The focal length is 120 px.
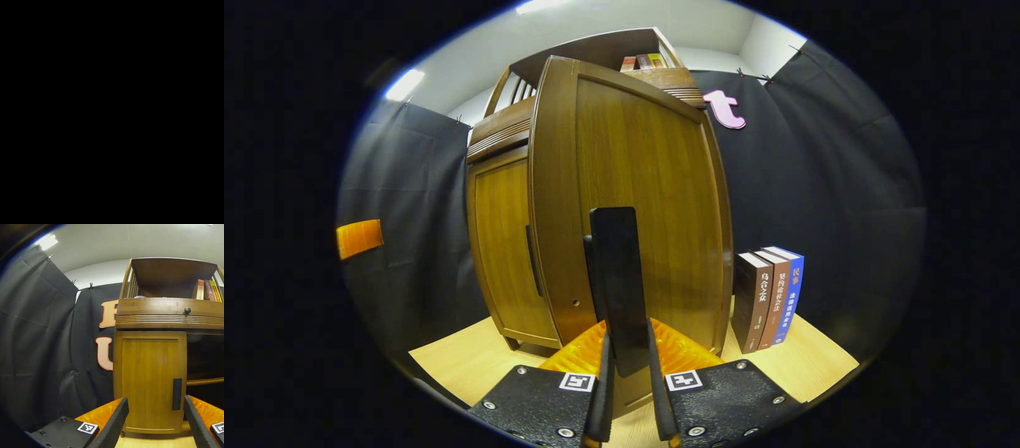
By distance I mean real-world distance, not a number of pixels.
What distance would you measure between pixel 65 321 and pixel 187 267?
44.06 inches

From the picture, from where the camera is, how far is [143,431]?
0.344 m

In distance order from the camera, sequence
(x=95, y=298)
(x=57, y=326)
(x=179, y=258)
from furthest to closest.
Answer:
(x=95, y=298) > (x=57, y=326) > (x=179, y=258)

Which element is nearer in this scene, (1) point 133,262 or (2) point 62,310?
(1) point 133,262

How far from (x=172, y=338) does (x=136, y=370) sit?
0.636ft

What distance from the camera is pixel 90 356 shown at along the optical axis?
43.83 inches

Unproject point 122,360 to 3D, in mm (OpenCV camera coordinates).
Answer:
(37, 102, 437)

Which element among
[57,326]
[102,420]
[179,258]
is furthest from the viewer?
[57,326]

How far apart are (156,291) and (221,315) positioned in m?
0.646

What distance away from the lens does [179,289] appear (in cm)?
79.6

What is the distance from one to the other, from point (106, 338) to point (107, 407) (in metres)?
0.939

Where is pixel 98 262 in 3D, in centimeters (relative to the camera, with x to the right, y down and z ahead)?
(-54.8, -202.1, 239.6)

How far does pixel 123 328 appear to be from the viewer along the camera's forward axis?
0.461m

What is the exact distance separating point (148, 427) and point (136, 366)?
32.7cm

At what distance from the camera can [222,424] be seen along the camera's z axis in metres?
0.032

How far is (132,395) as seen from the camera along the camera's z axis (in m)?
0.395

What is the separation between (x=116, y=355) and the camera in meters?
0.446

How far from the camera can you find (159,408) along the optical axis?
34.6cm

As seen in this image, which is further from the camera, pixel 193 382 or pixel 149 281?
pixel 149 281

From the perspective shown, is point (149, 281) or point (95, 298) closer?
point (149, 281)

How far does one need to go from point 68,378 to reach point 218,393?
1156 mm

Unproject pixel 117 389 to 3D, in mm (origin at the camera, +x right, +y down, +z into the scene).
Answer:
(8, 231, 417)

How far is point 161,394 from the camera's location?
35.7 centimetres
